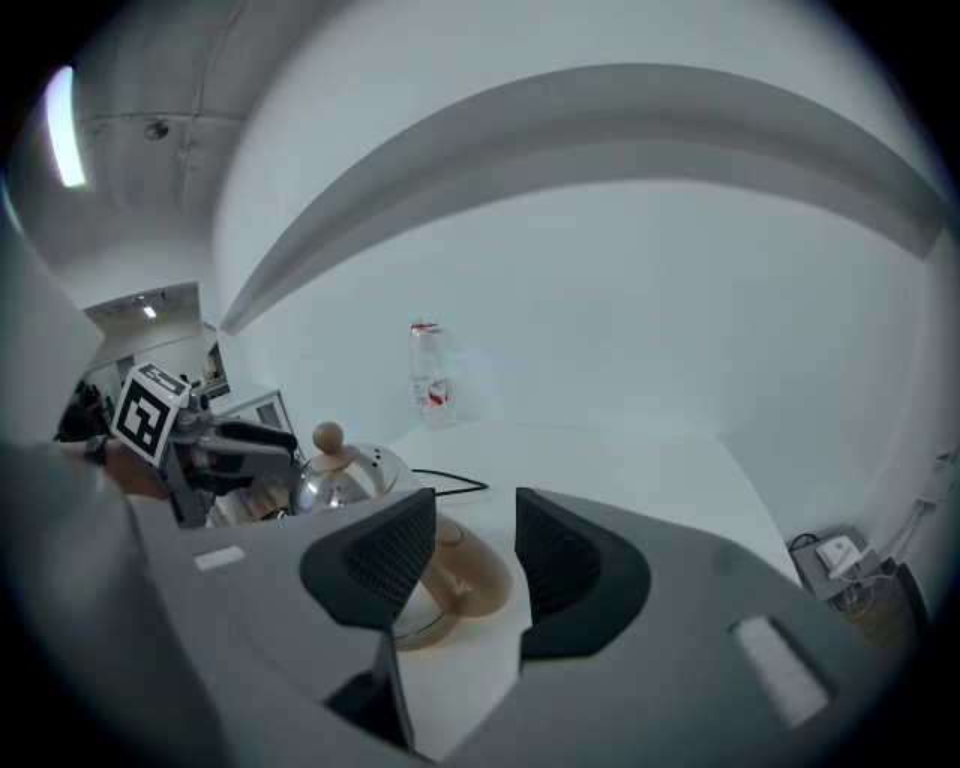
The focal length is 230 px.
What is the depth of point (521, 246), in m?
0.439
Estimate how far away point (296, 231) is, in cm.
57.7
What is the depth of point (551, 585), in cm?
7.0
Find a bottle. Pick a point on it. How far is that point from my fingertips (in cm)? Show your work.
Where the fingertips would meet: pixel (466, 488), depth: about 10.7 cm
Bottle: pixel (431, 393), depth: about 58.0 cm
Forward = object depth - fingertip depth = 58.0 - 10.7 = 47.3 cm
Right of the fingertips: about -12.2 cm
Down from the fingertips: about -2.2 cm
Total distance = sqrt(forward^2 + right^2 + down^2) = sqrt(47.3^2 + (-12.2)^2 + (-2.2)^2) = 48.9 cm
